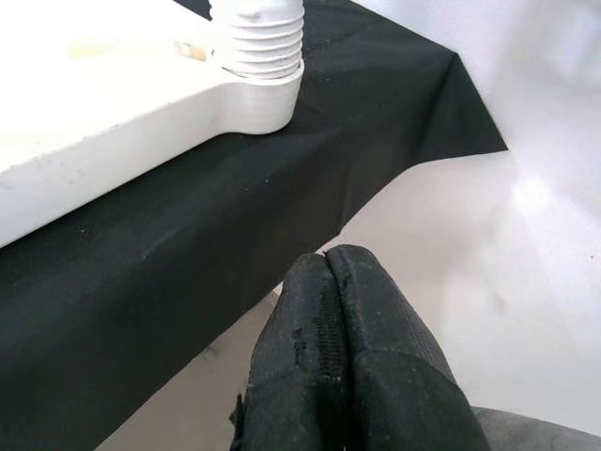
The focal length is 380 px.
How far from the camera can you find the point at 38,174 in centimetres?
16.3

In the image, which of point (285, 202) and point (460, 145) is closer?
point (285, 202)

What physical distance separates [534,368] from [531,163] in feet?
1.065

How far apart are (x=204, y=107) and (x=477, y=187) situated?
343 mm

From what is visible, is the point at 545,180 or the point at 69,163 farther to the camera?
the point at 545,180

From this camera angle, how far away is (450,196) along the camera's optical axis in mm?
473

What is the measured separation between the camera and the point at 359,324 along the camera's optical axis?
66 mm

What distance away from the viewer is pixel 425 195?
19.51 inches

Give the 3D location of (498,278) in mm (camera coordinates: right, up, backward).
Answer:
(255, -70, -496)

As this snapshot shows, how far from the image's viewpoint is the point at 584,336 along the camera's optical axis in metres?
0.459

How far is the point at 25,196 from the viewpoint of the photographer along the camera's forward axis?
0.545 ft

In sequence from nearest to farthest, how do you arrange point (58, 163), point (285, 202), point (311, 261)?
point (311, 261), point (58, 163), point (285, 202)

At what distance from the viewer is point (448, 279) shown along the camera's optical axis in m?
0.554

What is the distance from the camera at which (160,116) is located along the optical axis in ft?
0.647

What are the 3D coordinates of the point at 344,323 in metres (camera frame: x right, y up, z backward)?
(0.007, -0.018, -0.069)

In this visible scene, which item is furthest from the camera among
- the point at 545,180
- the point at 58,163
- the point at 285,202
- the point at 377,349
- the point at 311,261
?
the point at 545,180

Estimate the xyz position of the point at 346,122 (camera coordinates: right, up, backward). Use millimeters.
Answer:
(31, 75, -278)

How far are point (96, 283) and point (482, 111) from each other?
36.2 centimetres

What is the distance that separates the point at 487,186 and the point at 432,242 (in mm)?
125

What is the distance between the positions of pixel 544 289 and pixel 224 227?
0.421 m

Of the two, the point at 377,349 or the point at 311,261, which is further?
the point at 311,261

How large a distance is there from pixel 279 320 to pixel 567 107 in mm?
383

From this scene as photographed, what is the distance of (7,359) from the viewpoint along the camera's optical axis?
6.18 inches
